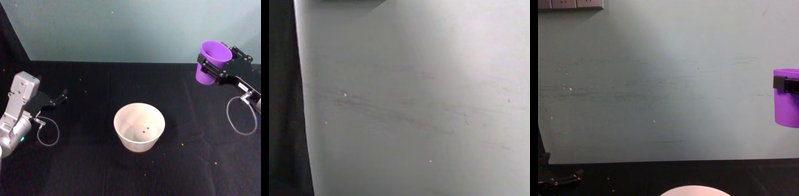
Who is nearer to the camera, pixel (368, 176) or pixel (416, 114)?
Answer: Pixel (416, 114) sits closer.
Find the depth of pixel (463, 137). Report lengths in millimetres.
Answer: It's roughly 761 millimetres from the lens.
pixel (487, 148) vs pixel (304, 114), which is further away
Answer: Pixel (304, 114) is more distant.
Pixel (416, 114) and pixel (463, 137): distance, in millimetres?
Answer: Straight line: 146 millimetres.
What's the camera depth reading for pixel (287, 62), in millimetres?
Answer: It's about 926 millimetres away.
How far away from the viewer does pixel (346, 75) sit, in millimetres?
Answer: It's 935 millimetres away.
